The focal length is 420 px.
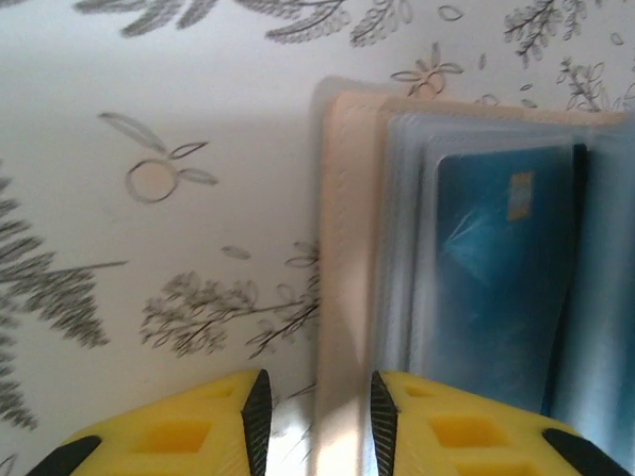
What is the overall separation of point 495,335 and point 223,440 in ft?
0.26

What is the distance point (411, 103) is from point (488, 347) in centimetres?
6.7

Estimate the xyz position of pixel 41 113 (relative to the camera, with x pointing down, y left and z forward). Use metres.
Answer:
(-0.020, 0.045, 0.067)

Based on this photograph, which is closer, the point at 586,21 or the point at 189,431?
the point at 189,431

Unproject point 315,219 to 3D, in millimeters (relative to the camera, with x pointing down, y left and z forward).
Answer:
(-4, 0, 91)

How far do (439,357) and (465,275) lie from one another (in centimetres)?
2.2

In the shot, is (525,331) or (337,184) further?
(525,331)

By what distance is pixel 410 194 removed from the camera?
3.80 inches

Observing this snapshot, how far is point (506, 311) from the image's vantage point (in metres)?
0.11

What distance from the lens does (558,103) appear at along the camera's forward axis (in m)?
0.12

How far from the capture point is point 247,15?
0.08 metres

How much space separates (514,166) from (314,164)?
0.06 m

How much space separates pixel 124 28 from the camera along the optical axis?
6.9 cm

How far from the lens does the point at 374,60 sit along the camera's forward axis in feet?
0.29

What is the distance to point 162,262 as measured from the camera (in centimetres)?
8.0

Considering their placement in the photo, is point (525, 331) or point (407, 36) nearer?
point (407, 36)

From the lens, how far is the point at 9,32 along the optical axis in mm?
63
